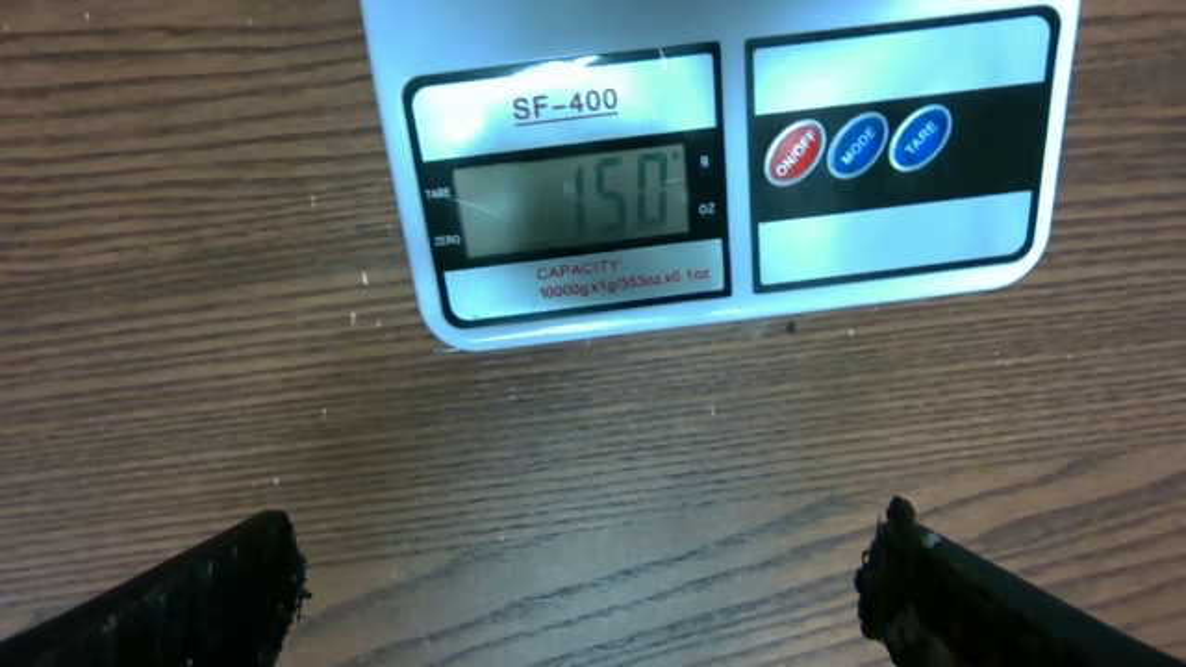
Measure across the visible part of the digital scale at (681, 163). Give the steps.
Physical size ≈ 15.1 cm
Opposite edges: (393, 175), (1055, 175)
Size in pixels = 1055 - 393 = 662 px
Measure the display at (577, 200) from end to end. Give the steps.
Physical size ≈ 5.1 cm
Opposite edges: (461, 214), (685, 189)
Size in pixels = √((685 - 461)² + (214 - 189)²) = 225 px
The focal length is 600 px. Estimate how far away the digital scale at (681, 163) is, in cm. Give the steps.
Distance from the camera = focal length · physical size / size in pixels = 600 · 15.1 / 662 = 13.7 cm
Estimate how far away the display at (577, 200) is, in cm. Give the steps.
Distance from the camera = focal length · physical size / size in pixels = 600 · 5.1 / 225 = 13.6 cm
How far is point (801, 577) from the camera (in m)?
0.17
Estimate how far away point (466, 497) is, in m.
0.17
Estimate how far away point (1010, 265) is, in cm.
14.4
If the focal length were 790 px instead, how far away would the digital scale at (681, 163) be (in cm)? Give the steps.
Distance from the camera = focal length · physical size / size in pixels = 790 · 15.1 / 662 = 18.0 cm
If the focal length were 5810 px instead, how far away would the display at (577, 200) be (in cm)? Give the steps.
Distance from the camera = focal length · physical size / size in pixels = 5810 · 5.1 / 225 = 131.7 cm
